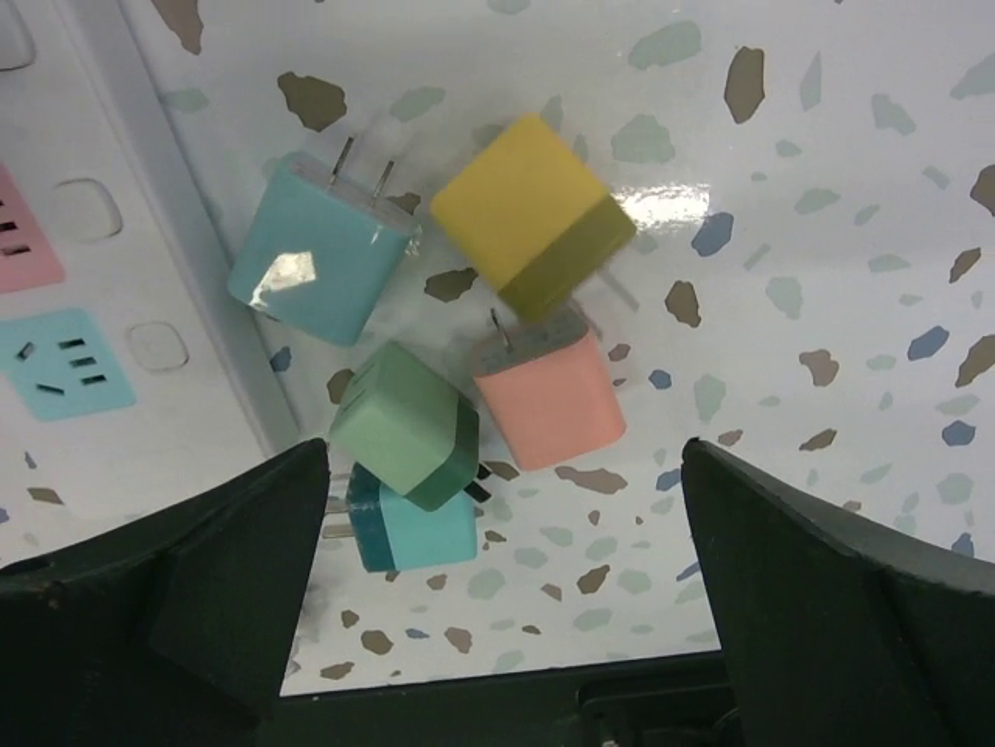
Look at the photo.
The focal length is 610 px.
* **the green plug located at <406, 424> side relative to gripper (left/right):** left
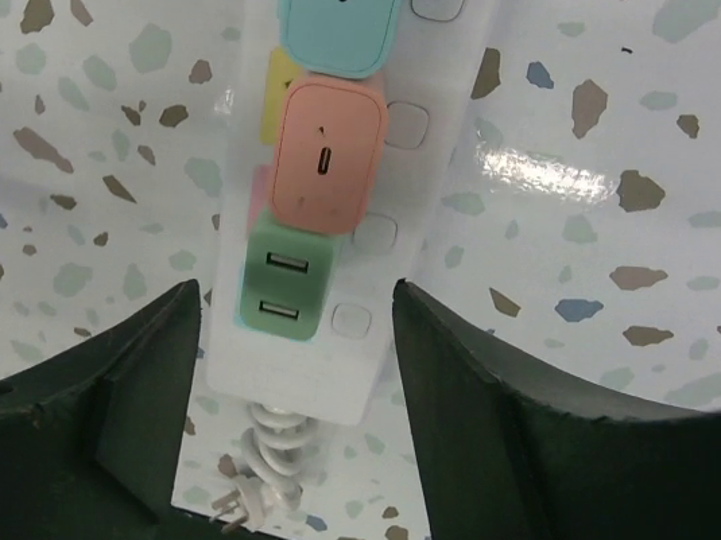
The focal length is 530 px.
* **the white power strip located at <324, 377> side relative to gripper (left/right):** right
